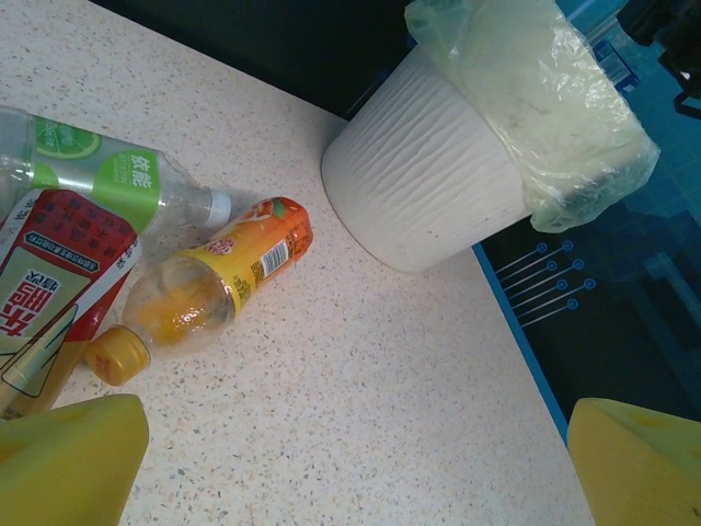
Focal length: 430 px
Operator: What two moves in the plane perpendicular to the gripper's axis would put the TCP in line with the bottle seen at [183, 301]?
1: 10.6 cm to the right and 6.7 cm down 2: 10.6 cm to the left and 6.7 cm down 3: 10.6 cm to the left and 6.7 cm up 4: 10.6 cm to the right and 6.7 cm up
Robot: 2
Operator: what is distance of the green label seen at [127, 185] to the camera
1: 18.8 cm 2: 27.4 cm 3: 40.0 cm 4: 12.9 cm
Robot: 2
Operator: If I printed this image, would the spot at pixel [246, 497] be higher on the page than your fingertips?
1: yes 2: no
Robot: 2
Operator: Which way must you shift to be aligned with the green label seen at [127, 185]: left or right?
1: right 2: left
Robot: 2
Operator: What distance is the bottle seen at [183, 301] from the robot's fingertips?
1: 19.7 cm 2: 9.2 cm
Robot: 1
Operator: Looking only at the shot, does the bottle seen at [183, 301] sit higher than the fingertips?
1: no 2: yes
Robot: 2
